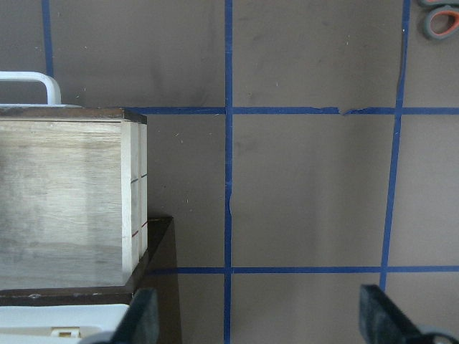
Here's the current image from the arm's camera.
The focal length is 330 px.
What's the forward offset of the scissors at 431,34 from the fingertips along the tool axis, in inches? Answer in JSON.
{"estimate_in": 11.9}
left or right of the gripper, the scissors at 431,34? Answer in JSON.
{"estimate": "right"}
